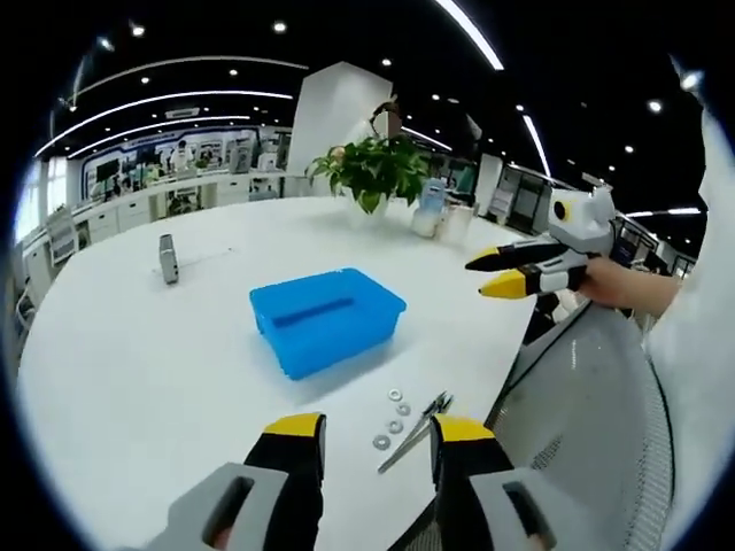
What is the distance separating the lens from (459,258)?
0.676m

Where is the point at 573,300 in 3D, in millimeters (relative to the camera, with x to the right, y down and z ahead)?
(824, 9, 807)

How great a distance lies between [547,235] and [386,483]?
32.8 centimetres

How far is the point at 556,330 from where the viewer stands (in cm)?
30.3

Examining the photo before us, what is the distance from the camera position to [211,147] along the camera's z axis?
3652 millimetres

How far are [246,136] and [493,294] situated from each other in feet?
20.425

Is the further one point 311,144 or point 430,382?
point 311,144

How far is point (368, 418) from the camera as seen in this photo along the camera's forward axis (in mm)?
214

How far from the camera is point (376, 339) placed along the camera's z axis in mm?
298

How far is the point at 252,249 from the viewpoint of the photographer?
497 millimetres

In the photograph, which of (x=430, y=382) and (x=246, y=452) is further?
(x=430, y=382)

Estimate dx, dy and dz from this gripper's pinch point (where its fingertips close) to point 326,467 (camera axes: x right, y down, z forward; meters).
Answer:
(-0.050, 0.083, 0.046)

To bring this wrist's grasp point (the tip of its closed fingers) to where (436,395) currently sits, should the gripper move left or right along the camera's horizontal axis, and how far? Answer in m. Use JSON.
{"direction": "right", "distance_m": 0.057}

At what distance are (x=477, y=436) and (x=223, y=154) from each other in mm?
6273

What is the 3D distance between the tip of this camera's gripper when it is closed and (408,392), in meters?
0.144

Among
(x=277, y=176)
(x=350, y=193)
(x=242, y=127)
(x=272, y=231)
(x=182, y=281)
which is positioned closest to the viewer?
(x=182, y=281)

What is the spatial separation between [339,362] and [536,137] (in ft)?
14.628

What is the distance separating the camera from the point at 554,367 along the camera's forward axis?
0.246 m

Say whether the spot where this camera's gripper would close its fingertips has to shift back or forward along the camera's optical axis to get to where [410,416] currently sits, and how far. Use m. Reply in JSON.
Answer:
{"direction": "forward", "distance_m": 0.108}

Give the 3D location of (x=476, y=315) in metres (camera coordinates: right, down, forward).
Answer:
(0.170, 0.031, 0.418)

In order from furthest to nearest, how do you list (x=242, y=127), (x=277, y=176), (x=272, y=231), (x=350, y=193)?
(x=242, y=127) > (x=277, y=176) > (x=350, y=193) > (x=272, y=231)

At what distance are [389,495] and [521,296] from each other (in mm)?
221

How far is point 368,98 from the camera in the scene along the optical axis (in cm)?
247.4

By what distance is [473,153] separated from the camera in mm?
1802

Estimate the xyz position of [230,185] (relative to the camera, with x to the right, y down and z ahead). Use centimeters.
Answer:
(-163.8, -121.4, 202.4)

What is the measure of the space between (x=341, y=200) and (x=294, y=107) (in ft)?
15.431
